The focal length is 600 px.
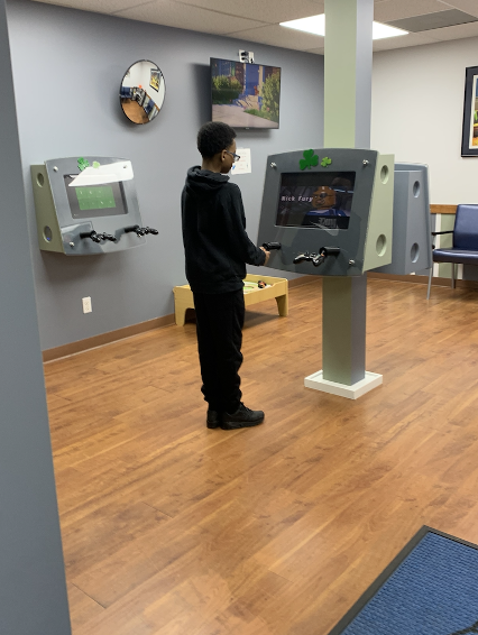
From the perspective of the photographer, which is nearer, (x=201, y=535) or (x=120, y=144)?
(x=201, y=535)

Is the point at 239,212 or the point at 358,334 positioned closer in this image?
the point at 239,212

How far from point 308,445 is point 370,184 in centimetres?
98

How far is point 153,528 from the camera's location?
175 cm

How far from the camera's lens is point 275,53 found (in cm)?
437

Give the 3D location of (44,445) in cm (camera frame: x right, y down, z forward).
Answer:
(-26, 17, 79)

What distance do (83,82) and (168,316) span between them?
151cm

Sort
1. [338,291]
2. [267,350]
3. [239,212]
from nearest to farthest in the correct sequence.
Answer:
[239,212], [338,291], [267,350]

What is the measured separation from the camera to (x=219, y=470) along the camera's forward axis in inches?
81.2

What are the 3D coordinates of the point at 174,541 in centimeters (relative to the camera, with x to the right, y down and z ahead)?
(-18, 63, 169)

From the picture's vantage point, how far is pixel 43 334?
3.24m

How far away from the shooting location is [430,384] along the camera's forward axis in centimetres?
270

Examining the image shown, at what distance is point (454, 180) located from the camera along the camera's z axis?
15.1 ft

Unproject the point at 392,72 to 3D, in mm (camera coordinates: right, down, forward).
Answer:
(1135, -1819, 4407)

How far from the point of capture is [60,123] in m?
3.14

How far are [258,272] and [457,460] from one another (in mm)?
2744

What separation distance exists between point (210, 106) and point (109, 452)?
2.58m

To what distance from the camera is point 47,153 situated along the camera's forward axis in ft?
10.2

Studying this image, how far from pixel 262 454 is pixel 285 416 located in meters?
0.34

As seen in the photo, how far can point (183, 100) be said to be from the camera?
3749 mm

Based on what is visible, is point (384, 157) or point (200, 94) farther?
point (200, 94)

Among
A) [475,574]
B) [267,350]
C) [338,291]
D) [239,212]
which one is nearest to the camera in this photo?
[475,574]

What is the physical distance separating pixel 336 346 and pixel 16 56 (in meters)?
2.10
